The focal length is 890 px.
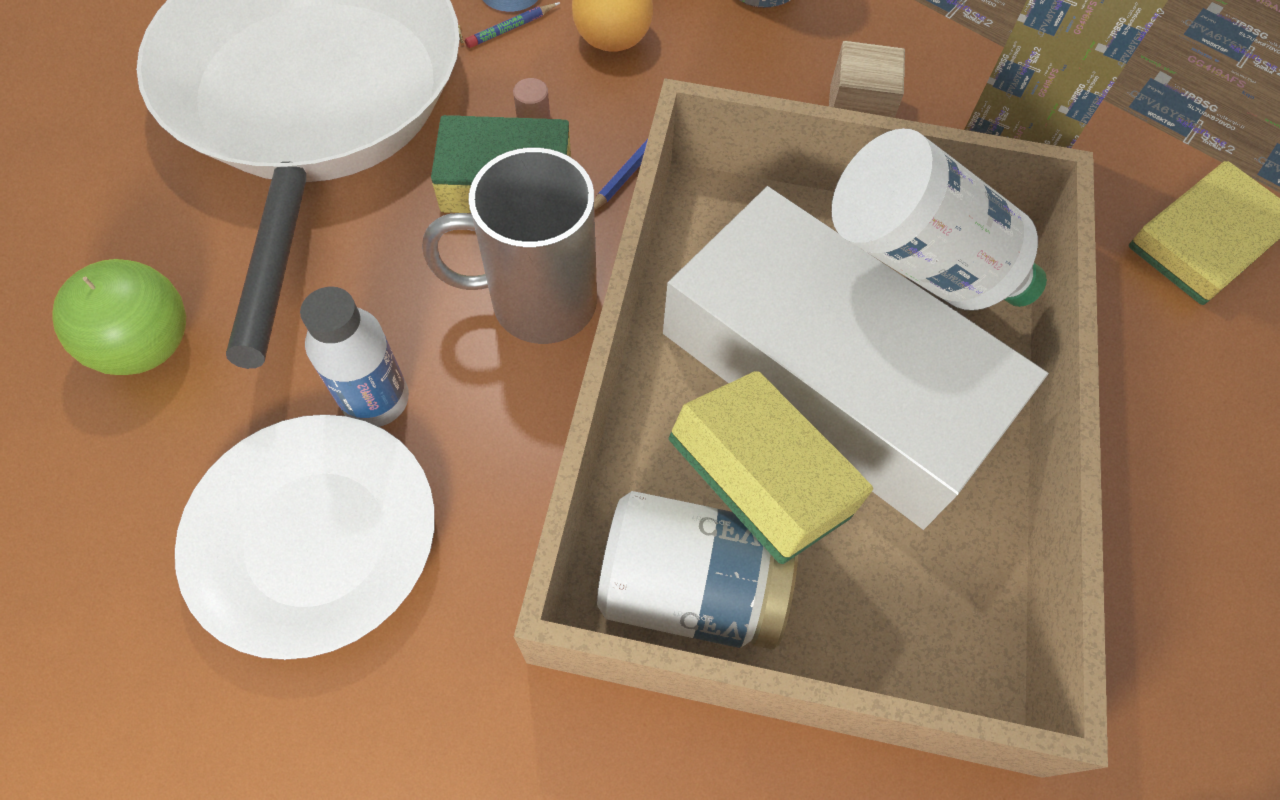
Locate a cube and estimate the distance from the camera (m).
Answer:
(868, 79), 0.676 m

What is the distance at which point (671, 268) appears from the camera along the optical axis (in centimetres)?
64.9

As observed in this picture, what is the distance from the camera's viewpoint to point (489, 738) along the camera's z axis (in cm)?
50.7

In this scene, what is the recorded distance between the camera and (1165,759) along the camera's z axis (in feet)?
1.675

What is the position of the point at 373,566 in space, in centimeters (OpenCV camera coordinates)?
(-16.2, 10.1, 54.5)

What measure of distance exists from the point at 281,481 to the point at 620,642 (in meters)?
0.253

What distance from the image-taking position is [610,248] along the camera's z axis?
0.660 meters

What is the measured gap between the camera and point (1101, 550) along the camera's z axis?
0.487 m

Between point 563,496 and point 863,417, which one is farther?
point 863,417

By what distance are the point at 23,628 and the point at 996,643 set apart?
0.576m

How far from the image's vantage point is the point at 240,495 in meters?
0.557

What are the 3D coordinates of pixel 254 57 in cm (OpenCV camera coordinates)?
(-31.5, -28.0, 73.1)

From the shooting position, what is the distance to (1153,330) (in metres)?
0.639

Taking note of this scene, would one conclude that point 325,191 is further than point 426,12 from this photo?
No

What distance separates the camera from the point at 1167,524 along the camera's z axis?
1.883 feet

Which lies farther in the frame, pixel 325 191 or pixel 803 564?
pixel 325 191

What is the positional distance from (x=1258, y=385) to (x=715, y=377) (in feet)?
1.241

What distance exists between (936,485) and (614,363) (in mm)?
209
